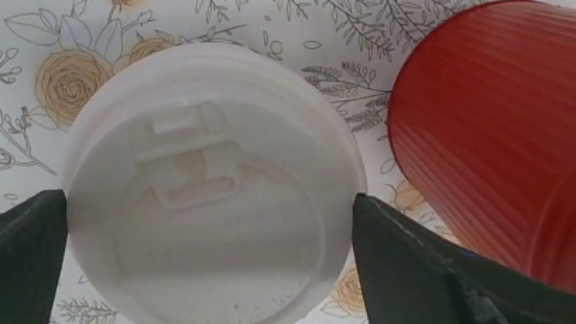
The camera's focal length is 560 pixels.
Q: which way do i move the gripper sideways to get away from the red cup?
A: left
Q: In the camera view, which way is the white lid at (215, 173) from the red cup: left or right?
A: left
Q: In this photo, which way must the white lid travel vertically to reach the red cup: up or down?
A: up
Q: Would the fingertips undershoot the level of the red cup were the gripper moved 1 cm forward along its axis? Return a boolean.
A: true
